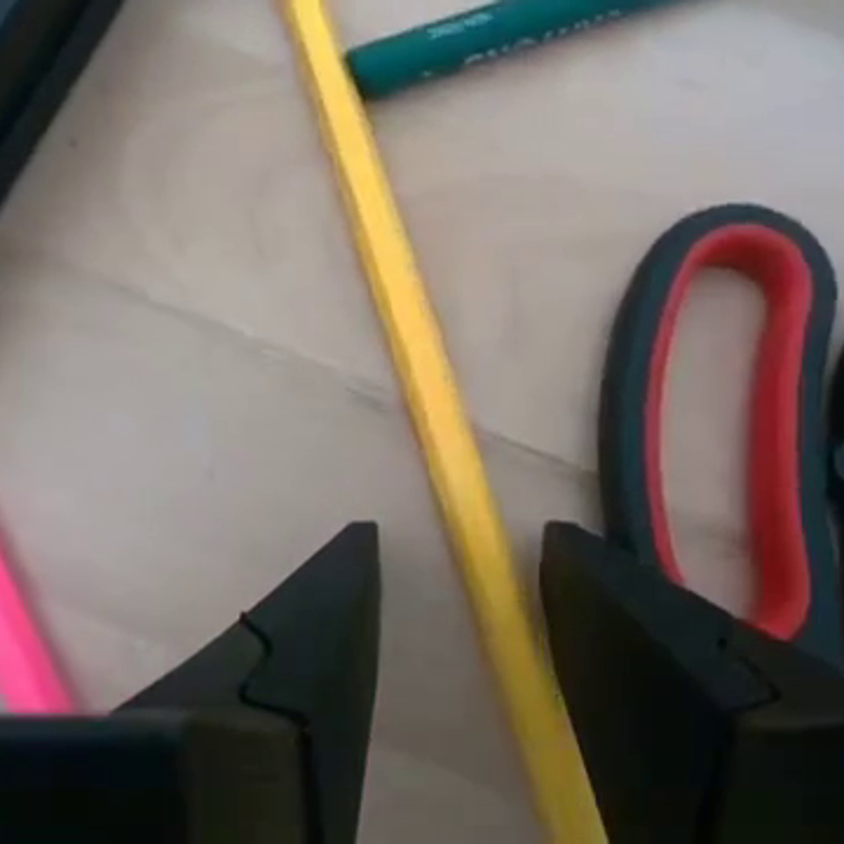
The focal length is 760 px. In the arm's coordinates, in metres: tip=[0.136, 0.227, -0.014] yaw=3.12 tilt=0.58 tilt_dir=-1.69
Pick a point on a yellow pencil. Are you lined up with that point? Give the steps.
Yellow pencil: pixel (413, 373)
Spot straight below the gripper: (465, 561)
Gap right in the picture: about -0.008 m
Gap up in the picture: about 0.027 m
Picture right, in the arm's axes = (cos(yaw), sin(yaw)) = (cos(3.12), sin(3.12)) = (-1.000, 0.022)
Picture up, in the arm's axes = (-sin(yaw), cos(yaw)) = (-0.022, -1.000)
Move = gap right * picture right + gap up * picture up = -0.008 * (-1.000, 0.022) + 0.027 * (-0.022, -1.000) = (0.007, -0.027) m
Goal = tip + move = (0.136, 0.227) + (0.007, -0.027) = (0.143, 0.200) m
Length of the move = sqrt(0.007^2 + (-0.027)^2) = 0.028 m
Lined up (within 0.02 m)? 0.028 >= 0.02, so no
